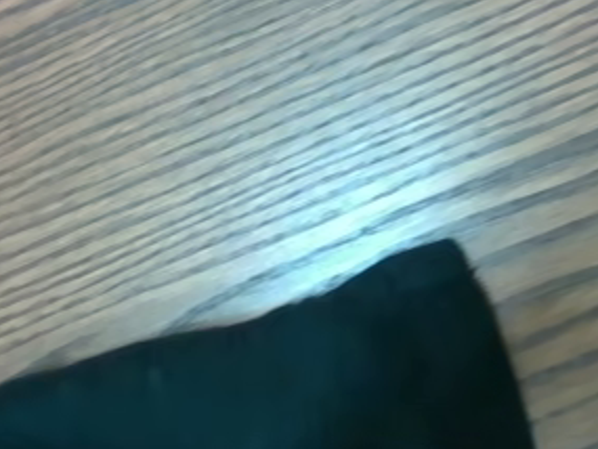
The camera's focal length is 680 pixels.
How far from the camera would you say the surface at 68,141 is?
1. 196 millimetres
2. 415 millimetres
1.
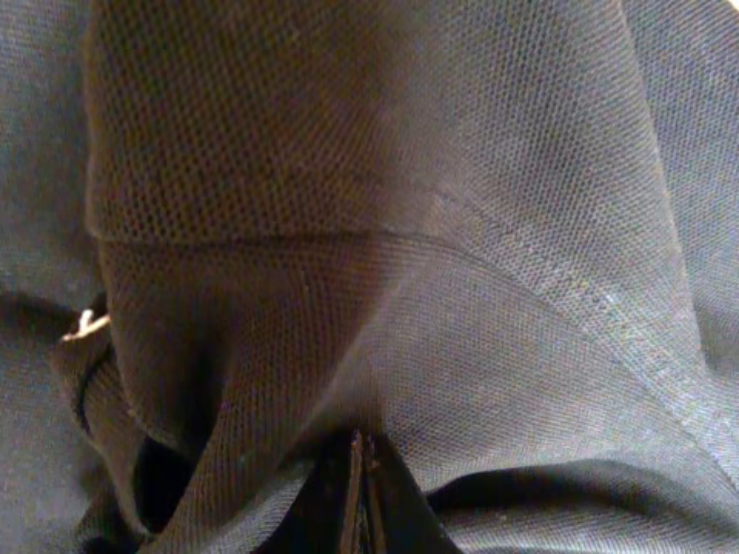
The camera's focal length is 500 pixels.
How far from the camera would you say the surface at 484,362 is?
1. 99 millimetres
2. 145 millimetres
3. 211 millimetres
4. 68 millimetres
1.
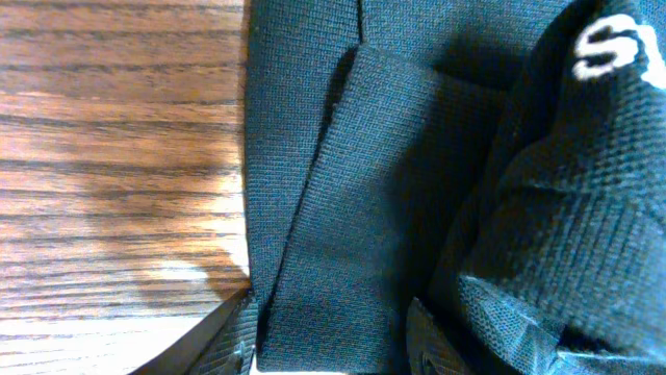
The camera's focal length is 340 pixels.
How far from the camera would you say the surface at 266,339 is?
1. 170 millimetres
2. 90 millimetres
2.
